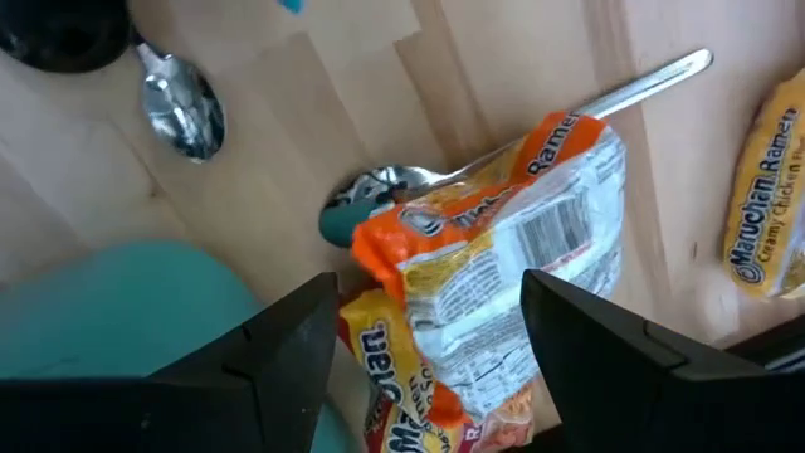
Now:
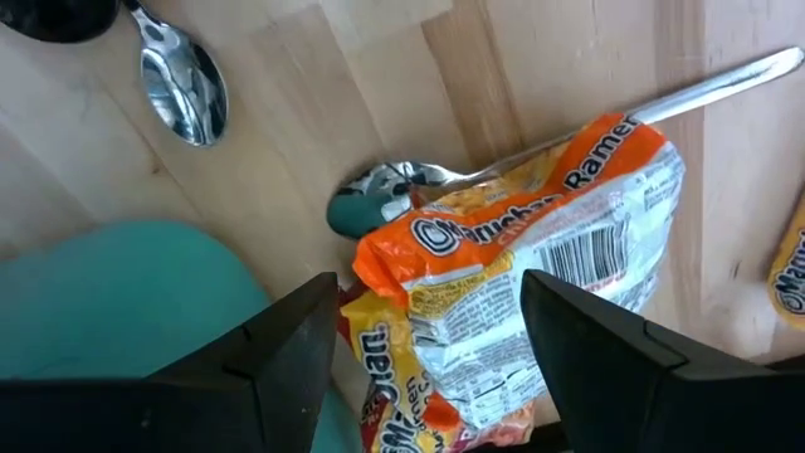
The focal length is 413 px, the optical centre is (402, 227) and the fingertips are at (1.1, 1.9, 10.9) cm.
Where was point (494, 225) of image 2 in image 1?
[471, 214]
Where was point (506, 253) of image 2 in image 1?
[486, 230]
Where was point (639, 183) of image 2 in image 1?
[590, 159]
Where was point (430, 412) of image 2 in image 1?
[434, 411]
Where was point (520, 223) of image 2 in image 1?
[494, 206]
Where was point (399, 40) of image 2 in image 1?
[376, 59]
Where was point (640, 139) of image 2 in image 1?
[585, 126]
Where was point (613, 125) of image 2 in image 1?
[560, 119]
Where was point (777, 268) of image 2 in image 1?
[729, 244]
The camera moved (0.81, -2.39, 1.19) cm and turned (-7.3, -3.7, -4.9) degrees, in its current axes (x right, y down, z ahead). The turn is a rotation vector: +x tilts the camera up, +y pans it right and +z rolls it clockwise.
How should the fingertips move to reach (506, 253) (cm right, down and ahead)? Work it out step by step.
In image 1: (486, 230)
Lens distortion: small
Without the rotation = (486, 230) rotated by (7.3, 3.7, 4.9) degrees = (516, 185)
Parallax in y = 185 − 253 = -68 px
Pixels from centre = 185 − 227 = -42 px
Depth = (focal length × move down − pixels from centre × move ahead) / parallax = (413 × (-2.39) − (-42) × 1.19) / (-68) = (-987.07 − (-49.98)) / (-68) = -937.09 / (-68) = 13.8 cm
Right of the camera = (x − centre x) × depth / focal length = (506 − 402) × 13.8 / 413 = 3.5 cm
Down from the camera = (y − centre y) × depth / focal length = (253 − 227) × 13.8 / 413 = 0.9 cm
From the fingertips = (right, down, depth) − fingertips = (3.5, 0.9, 13.8) − (1.1, 1.9, 10.9) = (2.4, -1.0, 2.9) cm
Is that point where the fingertips would close? no
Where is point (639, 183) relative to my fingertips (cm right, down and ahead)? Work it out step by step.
In image 1: (590, 159)
Lens distortion: small
Without the rotation = (590, 159) rotated by (7.3, 3.7, 4.9) degrees = (637, 119)
Parallax in y = 119 − 183 = -64 px
Pixels from centre = 119 − 227 = -108 px
Depth = (focal length × move down − pixels from centre × move ahead) / parallax = (413 × (-2.39) − (-108) × 1.19) / (-64) = (-987.07 − (-128.52)) / (-64) = -858.55 / (-64) = 13.4 cm
Right of the camera = (x − centre x) × depth / focal length = (639 − 402) × 13.4 / 413 = 7.7 cm
Down from the camera = (y − centre y) × depth / focal length = (183 − 227) × 13.4 / 413 = -1.4 cm
From the fingertips = (right, down, depth) − fingertips = (7.7, -1.4, 13.4) − (1.1, 1.9, 10.9) = (6.6, -3.3, 2.5) cm
Is that point where the fingertips would close? no
